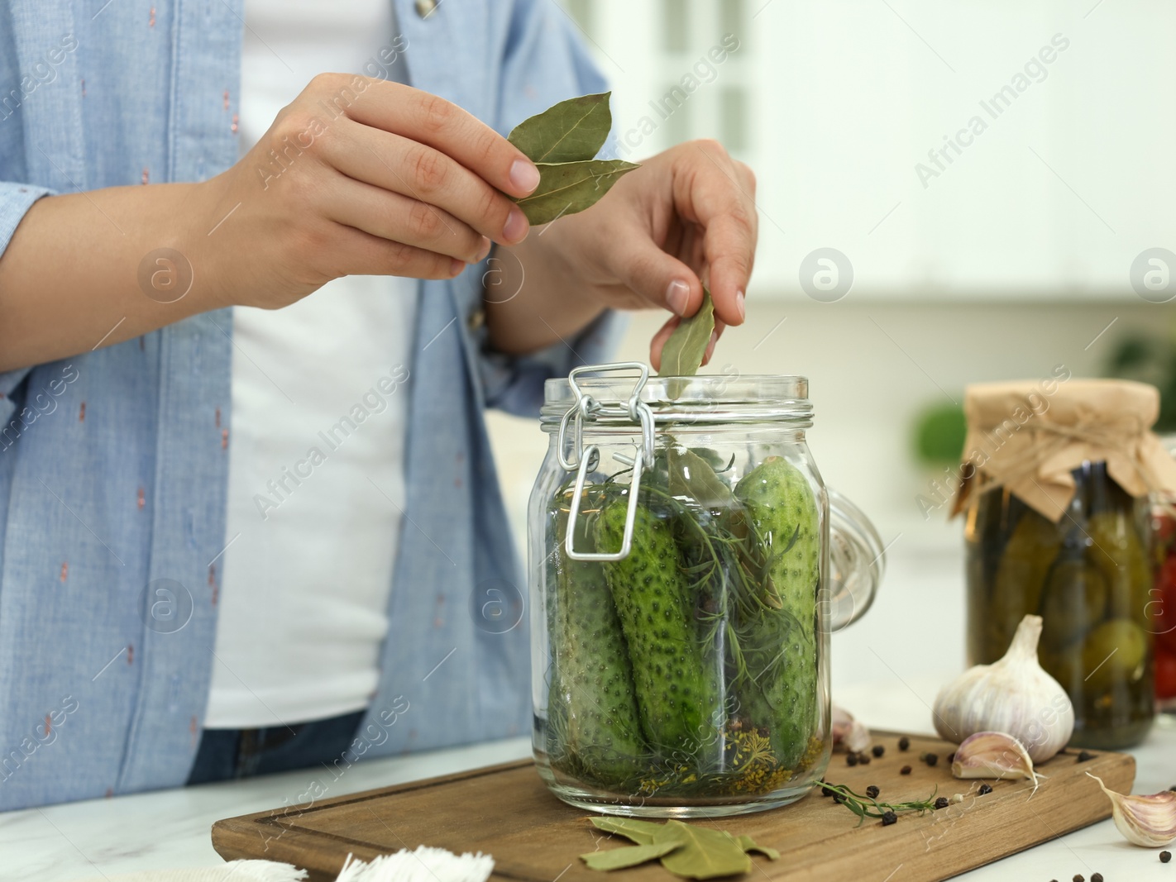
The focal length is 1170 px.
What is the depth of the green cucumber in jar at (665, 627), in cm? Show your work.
Endpoints: (617, 500), (682, 751)
True span ≈ 12.4 cm
Span in pixels = √((682 - 617)² + (751 - 500)²) = 259 px
Depth = focal length × true span / span in pixels = 1170 × 12.4 / 259 = 56.0 cm
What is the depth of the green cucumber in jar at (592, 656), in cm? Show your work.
Endpoints: (585, 491), (639, 774)
True span ≈ 14.3 cm
Span in pixels = √((639 - 585)² + (774 - 491)²) = 288 px
Depth = focal length × true span / span in pixels = 1170 × 14.3 / 288 = 58.1 cm
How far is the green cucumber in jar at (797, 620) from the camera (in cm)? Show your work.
Endpoints: (771, 455), (793, 767)
True span ≈ 15.5 cm
Span in pixels = √((793 - 771)² + (767 - 455)²) = 313 px
Depth = focal length × true span / span in pixels = 1170 × 15.5 / 313 = 57.9 cm
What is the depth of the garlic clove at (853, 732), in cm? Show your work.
Endpoints: (834, 704), (866, 751)
True span ≈ 3.6 cm
Span in pixels = √((866 - 834)² + (751 - 704)²) = 57 px
Depth = focal length × true span / span in pixels = 1170 × 3.6 / 57 = 73.9 cm
